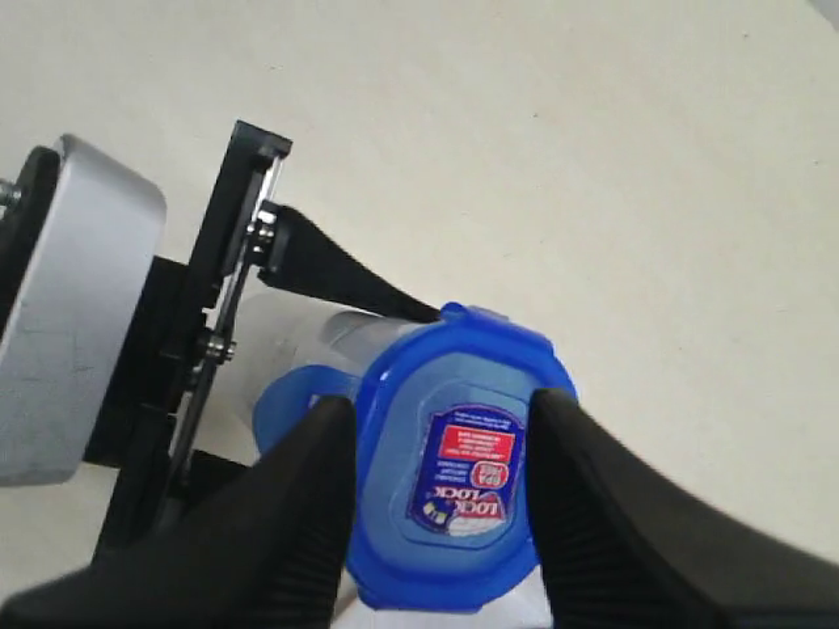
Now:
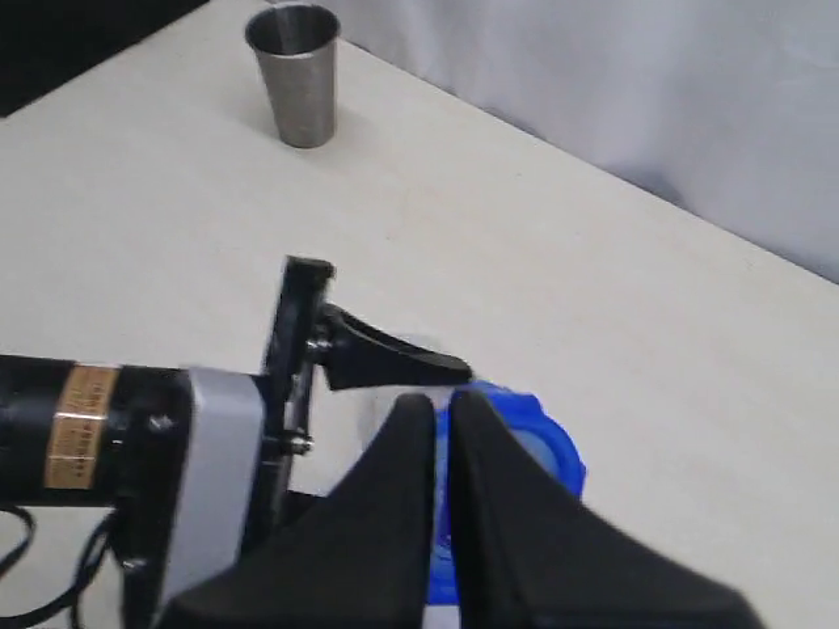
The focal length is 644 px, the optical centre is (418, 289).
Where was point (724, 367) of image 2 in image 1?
out of view
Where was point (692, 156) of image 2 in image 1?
out of view
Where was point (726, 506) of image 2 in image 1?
out of view
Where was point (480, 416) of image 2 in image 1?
on the gripper
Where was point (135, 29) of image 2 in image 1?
out of view
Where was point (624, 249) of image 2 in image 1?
out of view
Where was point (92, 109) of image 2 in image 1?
out of view
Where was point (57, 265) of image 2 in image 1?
[21, 54]
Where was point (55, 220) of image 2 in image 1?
out of view
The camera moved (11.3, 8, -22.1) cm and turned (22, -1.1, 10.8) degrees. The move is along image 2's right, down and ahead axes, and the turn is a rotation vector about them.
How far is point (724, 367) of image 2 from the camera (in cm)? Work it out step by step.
In image 1: out of view, so can't triangulate
Depth by eye ≈ 55.9 cm
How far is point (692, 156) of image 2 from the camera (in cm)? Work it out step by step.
In image 1: out of view, so can't triangulate
Depth by eye ≈ 62.9 cm
